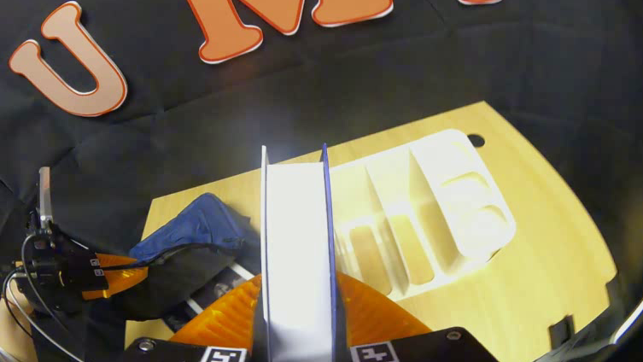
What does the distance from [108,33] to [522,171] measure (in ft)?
3.04

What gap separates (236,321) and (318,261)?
0.05 meters

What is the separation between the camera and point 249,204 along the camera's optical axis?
2.239 ft

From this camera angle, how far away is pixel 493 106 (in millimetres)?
684

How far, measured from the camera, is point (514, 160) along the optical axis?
22.22 inches

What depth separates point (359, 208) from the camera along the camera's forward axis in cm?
53.0

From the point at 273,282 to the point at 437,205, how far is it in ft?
1.14

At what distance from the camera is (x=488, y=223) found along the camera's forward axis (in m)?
0.35

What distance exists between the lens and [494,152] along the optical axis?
593 millimetres

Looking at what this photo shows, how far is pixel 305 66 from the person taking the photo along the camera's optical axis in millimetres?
469

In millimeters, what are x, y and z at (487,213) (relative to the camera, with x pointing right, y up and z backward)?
(252, -59, -359)

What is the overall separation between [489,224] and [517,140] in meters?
0.41

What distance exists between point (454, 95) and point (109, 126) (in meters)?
0.84

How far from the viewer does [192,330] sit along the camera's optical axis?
0.273 feet

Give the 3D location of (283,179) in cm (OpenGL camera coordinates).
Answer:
(-1.9, 0.1, -13.6)

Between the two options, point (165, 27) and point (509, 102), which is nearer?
point (165, 27)

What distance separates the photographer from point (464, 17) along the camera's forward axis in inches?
16.04

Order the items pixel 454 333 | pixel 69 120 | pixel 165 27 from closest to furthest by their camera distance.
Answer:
pixel 454 333 < pixel 165 27 < pixel 69 120

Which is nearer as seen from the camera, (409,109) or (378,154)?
(378,154)

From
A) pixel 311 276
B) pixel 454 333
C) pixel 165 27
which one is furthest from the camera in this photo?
pixel 165 27

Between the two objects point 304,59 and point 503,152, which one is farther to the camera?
point 503,152

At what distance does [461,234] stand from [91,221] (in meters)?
1.02

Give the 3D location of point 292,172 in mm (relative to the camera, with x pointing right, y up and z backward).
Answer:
(-14, 5, -136)
